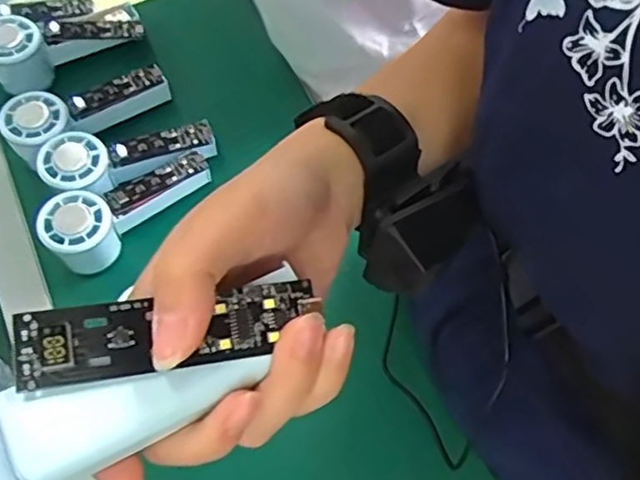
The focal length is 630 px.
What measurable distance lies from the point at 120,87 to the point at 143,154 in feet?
0.259

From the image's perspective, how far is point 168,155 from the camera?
573 millimetres

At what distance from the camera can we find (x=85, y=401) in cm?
18.9

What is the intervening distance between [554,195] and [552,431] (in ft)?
0.495

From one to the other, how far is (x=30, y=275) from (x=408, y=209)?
0.513 metres

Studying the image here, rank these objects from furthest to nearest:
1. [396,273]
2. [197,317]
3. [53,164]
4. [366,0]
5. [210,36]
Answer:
[210,36] > [53,164] > [366,0] > [396,273] > [197,317]

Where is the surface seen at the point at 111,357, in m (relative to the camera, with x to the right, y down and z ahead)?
(-0.062, 0.035, 0.193)

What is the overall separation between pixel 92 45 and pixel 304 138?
0.448 metres

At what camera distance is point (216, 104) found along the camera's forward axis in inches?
25.40

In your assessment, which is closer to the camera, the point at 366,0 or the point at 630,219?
the point at 630,219

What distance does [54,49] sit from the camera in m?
0.617

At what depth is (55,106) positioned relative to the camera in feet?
1.873

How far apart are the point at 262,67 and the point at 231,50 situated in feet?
0.118

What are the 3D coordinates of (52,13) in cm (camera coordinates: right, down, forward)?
(-25.9, -22.0, 62.9)

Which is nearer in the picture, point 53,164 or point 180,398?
point 180,398

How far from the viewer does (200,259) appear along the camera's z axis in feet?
0.636

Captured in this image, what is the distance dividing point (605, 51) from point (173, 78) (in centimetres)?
52.2

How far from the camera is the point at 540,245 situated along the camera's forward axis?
0.838 feet

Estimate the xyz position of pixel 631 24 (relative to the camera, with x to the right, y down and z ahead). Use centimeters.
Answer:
(8.8, -6.1, 17.4)

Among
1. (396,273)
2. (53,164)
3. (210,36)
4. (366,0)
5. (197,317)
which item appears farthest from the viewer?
(210,36)

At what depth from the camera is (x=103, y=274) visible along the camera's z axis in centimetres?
56.8

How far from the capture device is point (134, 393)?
0.633 ft

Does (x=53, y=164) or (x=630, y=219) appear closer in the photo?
(x=630, y=219)
